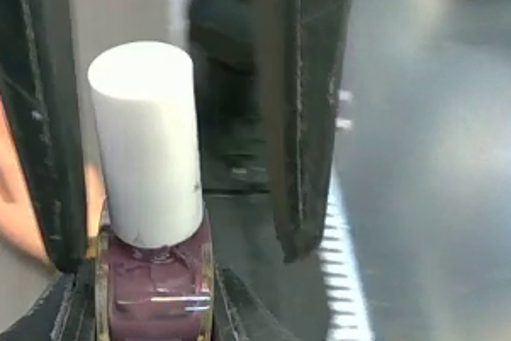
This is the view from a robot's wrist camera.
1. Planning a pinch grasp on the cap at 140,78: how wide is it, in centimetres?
1.4 cm.
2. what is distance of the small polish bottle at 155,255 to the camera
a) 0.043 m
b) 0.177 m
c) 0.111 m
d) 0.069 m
c)
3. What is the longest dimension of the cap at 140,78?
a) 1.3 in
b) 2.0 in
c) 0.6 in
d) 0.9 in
a)
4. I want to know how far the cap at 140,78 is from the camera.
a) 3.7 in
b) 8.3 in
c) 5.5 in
a)
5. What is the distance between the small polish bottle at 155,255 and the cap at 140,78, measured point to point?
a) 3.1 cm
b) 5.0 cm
a)
